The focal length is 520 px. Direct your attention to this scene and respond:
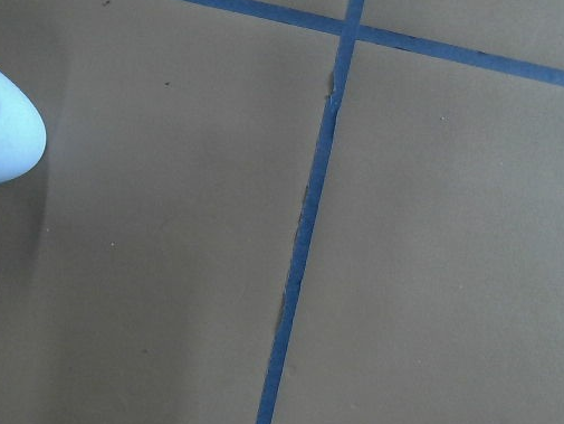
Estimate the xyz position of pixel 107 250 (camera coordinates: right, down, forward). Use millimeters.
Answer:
(-114, 25, 336)

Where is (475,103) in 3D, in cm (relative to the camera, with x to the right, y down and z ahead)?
(12.7, -7.1, 34.6)

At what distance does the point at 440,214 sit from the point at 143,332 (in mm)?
212

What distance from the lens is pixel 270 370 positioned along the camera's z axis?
0.340 metres

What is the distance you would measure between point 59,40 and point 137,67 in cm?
5.3

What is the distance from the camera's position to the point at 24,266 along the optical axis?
1.096 feet

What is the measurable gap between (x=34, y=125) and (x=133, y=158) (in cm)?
6.1

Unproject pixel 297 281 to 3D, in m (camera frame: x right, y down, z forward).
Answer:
(0.010, 0.046, 0.341)

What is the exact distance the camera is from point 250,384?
339mm

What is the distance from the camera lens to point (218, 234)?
339 mm

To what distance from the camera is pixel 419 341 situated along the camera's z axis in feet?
1.129

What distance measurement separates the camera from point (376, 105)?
0.344 metres

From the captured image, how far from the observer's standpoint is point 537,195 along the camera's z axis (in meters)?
0.348

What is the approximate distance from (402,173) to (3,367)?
292 millimetres

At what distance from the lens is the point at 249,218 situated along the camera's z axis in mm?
340

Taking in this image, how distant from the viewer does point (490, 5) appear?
34.7cm

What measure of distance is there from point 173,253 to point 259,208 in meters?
0.064

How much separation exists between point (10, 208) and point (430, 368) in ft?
0.974
